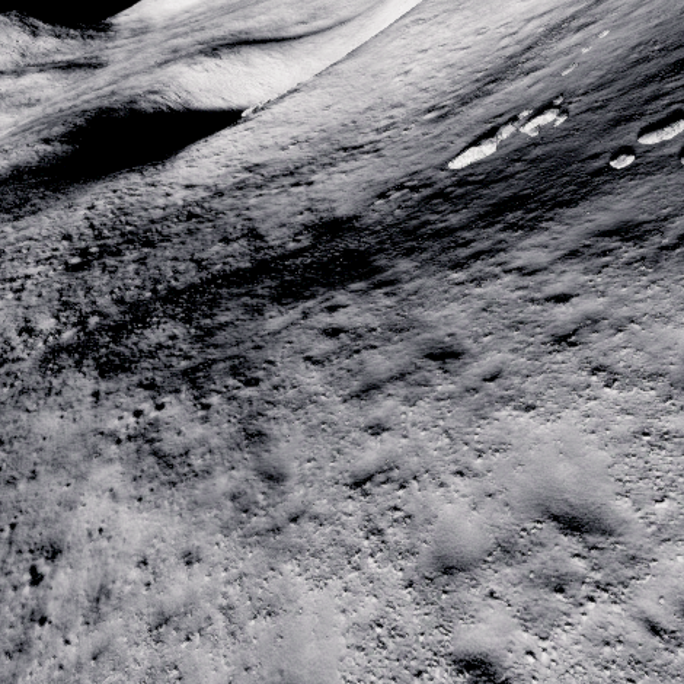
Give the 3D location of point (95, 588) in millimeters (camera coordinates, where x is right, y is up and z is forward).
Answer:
(-4859, -4867, 10432)

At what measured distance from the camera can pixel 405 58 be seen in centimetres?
3707

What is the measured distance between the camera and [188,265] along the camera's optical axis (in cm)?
2579

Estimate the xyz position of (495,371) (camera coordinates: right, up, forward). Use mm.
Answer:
(2691, -496, 7934)

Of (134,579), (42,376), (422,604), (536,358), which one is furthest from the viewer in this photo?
(42,376)

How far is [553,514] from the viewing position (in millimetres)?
5792

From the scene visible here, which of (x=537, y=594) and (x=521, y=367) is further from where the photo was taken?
(x=521, y=367)

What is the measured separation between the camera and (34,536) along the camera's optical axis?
13.2 metres

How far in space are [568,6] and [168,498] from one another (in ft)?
104

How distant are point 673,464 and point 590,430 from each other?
42.0 inches

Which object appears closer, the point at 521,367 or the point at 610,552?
the point at 610,552

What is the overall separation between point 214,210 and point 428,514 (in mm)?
30177

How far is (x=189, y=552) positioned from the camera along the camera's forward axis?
374 inches

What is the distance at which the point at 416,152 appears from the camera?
73.7 feet

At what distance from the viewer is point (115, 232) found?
36.8 metres

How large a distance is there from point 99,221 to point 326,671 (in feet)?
137

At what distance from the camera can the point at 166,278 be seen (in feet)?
83.9

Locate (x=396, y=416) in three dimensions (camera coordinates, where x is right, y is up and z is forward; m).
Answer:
(1.04, -1.34, 8.67)

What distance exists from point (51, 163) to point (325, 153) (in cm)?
6308

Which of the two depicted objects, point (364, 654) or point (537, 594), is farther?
point (364, 654)

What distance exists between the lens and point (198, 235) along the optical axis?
2976cm

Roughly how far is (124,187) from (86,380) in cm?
3327

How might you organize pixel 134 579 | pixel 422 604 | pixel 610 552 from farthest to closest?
pixel 134 579, pixel 422 604, pixel 610 552
